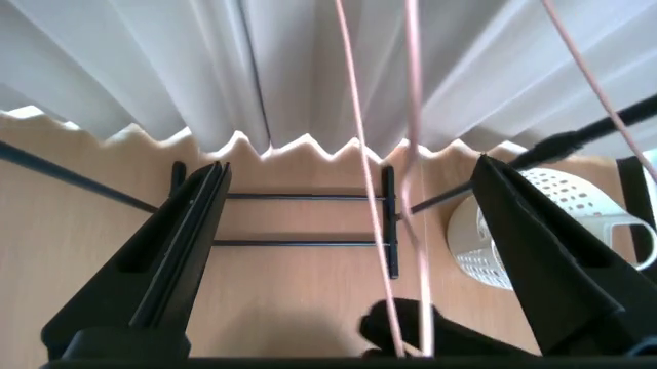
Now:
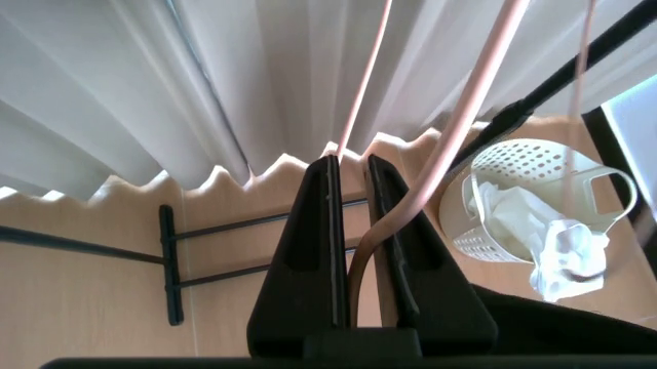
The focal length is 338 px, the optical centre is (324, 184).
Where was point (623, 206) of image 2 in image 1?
[638, 259]
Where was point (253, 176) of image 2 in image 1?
[271, 149]
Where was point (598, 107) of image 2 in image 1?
[635, 155]
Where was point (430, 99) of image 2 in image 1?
[467, 110]
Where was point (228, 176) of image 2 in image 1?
[247, 144]
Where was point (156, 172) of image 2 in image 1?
[178, 129]
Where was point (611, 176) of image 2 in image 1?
[632, 227]
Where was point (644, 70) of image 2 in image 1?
out of view
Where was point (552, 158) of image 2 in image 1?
[577, 195]
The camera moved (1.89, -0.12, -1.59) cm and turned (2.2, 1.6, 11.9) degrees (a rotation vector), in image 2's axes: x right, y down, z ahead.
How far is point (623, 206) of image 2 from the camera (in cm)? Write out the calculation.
Match in image 1: (638, 259)
Lens distortion: too large to triangulate
Depth ~ 130.4 cm
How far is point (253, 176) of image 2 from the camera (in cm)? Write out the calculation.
Match in image 1: (271, 149)
Lens distortion: small
Without the rotation = (271, 149) rotated by (-2.2, -1.6, -11.9) degrees = (257, 175)
Parallax in x = 257 - 253 = 4 px, too small to triangulate
Depth ~ 127.6 cm
